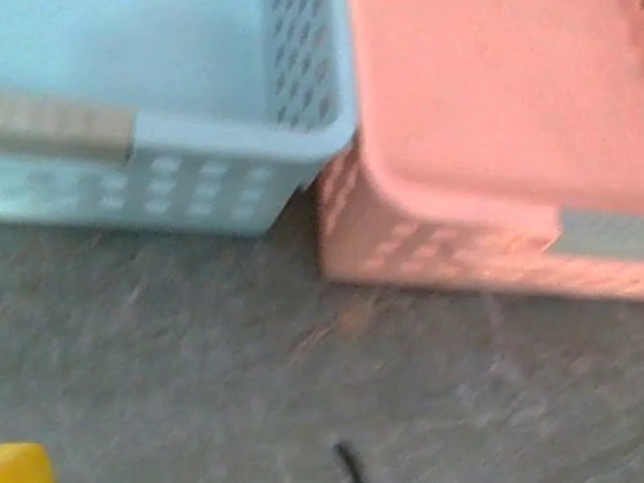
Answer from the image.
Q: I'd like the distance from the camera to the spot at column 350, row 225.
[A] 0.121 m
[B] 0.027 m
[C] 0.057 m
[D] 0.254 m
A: D
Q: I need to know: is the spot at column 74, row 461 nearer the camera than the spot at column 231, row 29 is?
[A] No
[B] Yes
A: B
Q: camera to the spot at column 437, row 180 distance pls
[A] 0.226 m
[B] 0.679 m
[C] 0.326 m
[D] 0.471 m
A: C
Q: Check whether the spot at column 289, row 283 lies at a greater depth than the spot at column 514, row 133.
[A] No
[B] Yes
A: A
